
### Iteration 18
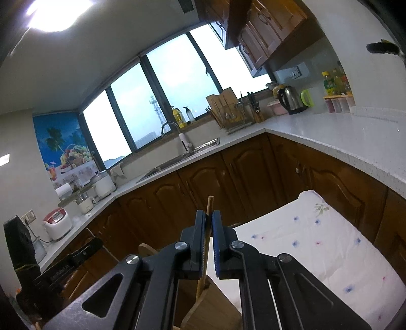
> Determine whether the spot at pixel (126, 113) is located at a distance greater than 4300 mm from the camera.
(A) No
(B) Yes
(A) No
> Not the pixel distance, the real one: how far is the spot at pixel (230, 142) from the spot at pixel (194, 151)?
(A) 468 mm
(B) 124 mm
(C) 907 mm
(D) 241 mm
(A) 468 mm
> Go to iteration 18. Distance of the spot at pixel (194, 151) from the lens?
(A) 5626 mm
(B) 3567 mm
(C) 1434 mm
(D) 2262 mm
(C) 1434 mm
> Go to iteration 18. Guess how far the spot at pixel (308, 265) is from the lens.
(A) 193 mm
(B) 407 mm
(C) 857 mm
(A) 193 mm

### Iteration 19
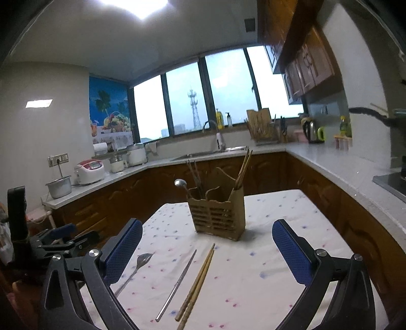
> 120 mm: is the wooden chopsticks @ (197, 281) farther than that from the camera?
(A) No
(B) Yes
(B) Yes
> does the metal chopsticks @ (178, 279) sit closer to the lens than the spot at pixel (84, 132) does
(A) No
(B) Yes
(B) Yes
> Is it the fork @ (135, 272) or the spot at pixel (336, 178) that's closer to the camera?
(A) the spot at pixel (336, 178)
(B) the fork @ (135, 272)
(B) the fork @ (135, 272)
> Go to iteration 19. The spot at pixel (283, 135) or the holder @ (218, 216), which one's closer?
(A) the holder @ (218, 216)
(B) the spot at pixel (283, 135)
(A) the holder @ (218, 216)
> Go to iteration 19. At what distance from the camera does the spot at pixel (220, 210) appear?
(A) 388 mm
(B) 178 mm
(A) 388 mm
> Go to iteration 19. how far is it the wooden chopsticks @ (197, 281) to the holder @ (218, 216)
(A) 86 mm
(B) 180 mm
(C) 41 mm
(B) 180 mm
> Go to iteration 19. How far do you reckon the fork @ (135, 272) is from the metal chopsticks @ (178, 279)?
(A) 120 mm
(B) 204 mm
(A) 120 mm
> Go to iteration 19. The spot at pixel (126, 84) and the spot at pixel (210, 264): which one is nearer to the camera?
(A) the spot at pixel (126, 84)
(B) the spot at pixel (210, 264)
(B) the spot at pixel (210, 264)
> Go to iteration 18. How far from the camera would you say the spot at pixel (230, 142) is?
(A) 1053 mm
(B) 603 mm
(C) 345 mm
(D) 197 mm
(A) 1053 mm
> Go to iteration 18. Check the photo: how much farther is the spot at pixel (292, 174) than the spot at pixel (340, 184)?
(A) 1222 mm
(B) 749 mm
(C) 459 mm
(C) 459 mm
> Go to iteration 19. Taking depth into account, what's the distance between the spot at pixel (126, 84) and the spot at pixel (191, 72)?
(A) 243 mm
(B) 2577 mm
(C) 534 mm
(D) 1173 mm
(D) 1173 mm
